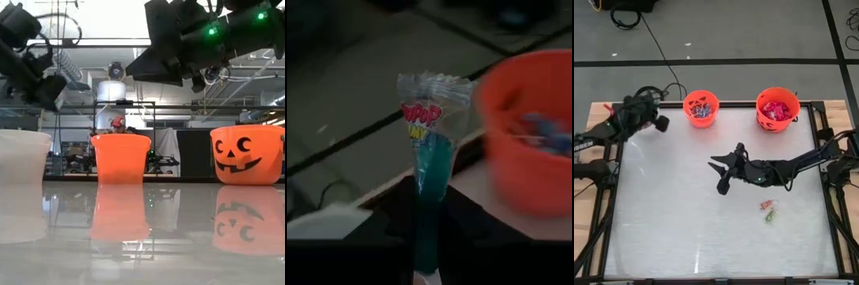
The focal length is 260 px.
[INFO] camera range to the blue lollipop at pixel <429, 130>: 86 millimeters
